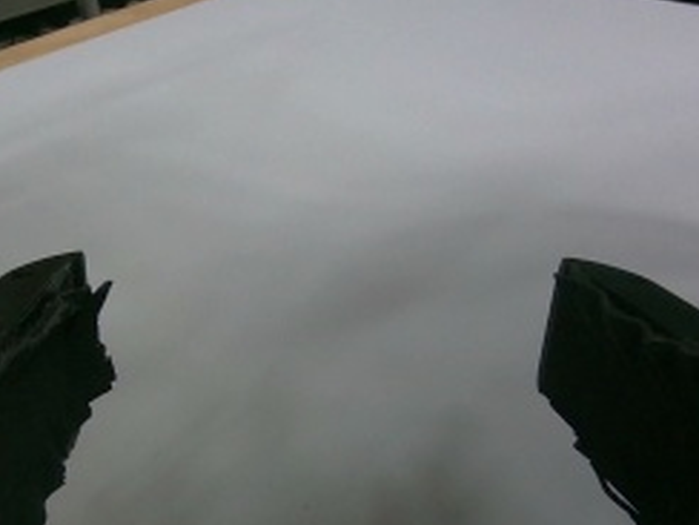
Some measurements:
Does the gap between the lens and the bare white sheet at pixel 342,173 exceed 0.2 metres? (yes/no)
Yes.
Tell me how far into the scene the spot at 21,282 sits, measured from the camera. Tell me briefly.
That's 0.082 metres.
0.21 metres: is the spot at 342,21 farther than that from the camera? (yes/no)
Yes.
Camera-to-spot at 557,440 range? Tell me briefly.
Somewhere near 0.206 metres.
Work out how far the spot at 210,414 is from the camera's viewpoint. Tell me briefly.
Approximately 0.206 metres.
Compare the spot at 267,365 with the spot at 671,403: which one is closer to the camera? Tell me briefly.
Pretty sure it's the spot at 671,403.
From this vantage point, how far off is the spot at 540,242? Tell me briefly.
The camera is 0.283 metres from the spot at 540,242.
